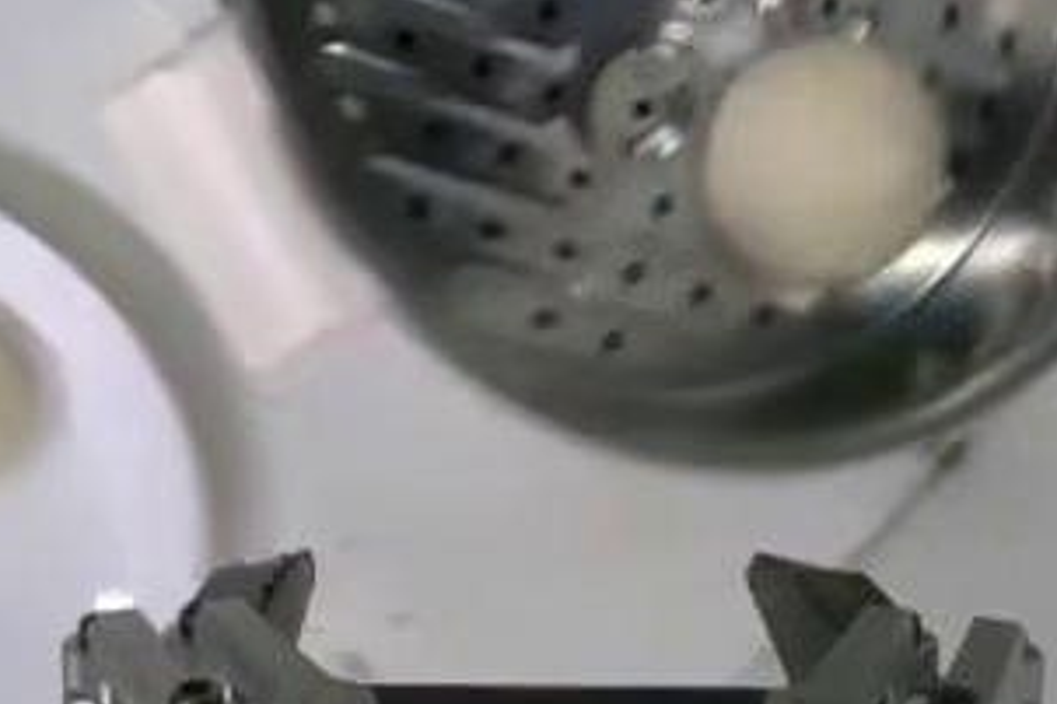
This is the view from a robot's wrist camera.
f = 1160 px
Find the true width of the baozi. Answer in metres.
0.079

What's the camera depth reading for the steamer? Answer in metres.
0.353

